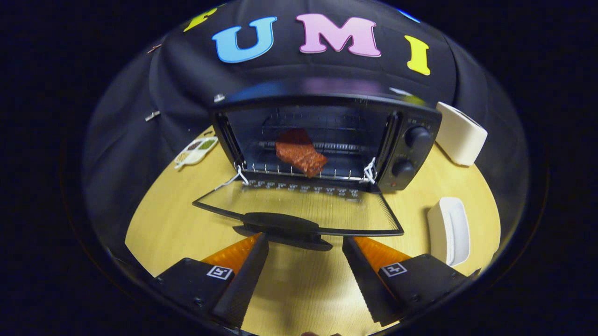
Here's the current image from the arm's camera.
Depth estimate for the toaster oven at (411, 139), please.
15.7 cm.
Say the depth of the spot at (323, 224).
22.7 cm.
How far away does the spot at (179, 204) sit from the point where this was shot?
29.5 cm.
